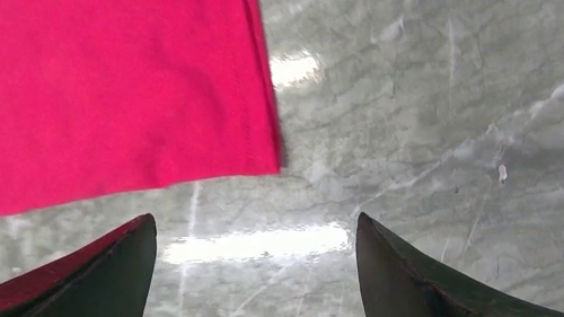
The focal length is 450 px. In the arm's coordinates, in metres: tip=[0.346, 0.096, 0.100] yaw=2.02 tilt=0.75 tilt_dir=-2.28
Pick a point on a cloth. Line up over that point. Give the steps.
Cloth: pixel (84, 58)
Where the gripper would land: (322, 173)
Offset right in the image ≈ -0.146 m
Offset up in the image ≈ 0.061 m
Image right, in the arm's axes = (cos(yaw), sin(yaw)) = (cos(2.02), sin(2.02)) = (-0.434, 0.901)
Image up, in the arm's axes = (-sin(yaw), cos(yaw)) = (-0.901, -0.434)
Move = offset right × image right + offset up × image up = -0.146 × (-0.434, 0.901) + 0.061 × (-0.901, -0.434) = (0.008, -0.158) m
Goal = tip + move = (0.346, 0.096) + (0.008, -0.158) = (0.354, -0.062) m
Length of the move = √(0.008² + (-0.158)²) = 0.158 m
Lined up already (within 0.02 m)? 0.158 ≥ 0.02, so no
